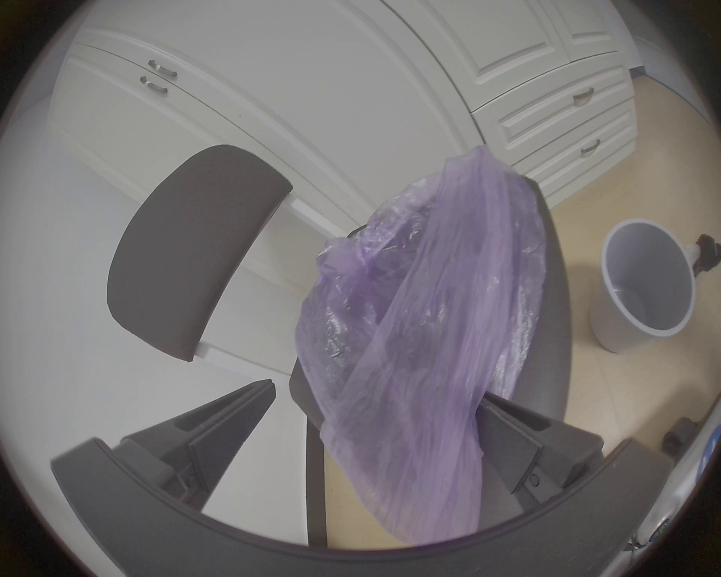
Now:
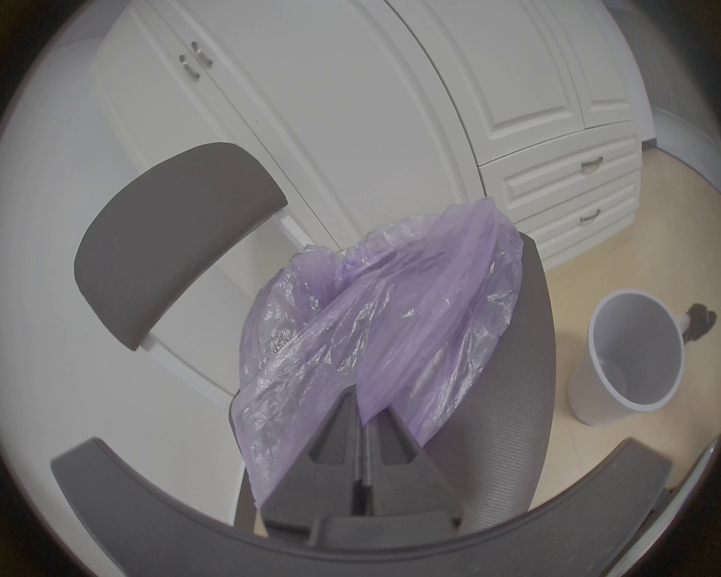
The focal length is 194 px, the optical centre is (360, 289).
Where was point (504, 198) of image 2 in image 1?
[501, 140]
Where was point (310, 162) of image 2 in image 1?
[304, 142]
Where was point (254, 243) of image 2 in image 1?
[267, 233]
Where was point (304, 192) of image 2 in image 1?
[304, 172]
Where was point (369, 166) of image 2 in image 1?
[363, 133]
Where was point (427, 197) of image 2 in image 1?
[426, 152]
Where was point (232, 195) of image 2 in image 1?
[240, 193]
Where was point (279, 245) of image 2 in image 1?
[291, 228]
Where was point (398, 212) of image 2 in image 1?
[401, 172]
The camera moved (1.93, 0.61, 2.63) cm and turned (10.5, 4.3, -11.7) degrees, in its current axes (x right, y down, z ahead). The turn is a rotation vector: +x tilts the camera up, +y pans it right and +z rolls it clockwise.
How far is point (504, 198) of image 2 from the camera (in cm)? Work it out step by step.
In image 1: (501, 140)
Lens distortion: too large to triangulate
Depth ≈ 39.5 cm
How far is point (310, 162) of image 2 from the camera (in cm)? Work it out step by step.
In image 1: (304, 142)
Lens distortion: too large to triangulate
Depth ≈ 37.8 cm
